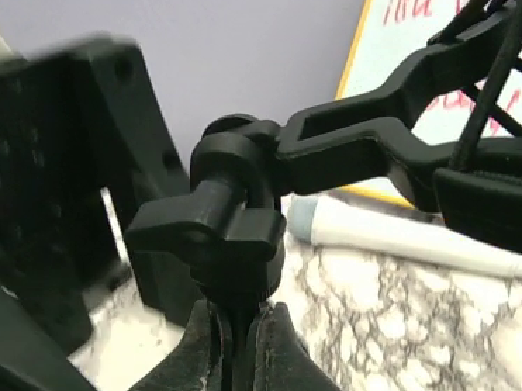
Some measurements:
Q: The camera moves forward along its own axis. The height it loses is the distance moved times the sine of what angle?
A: 33°
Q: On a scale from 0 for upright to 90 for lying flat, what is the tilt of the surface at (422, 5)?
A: 39°
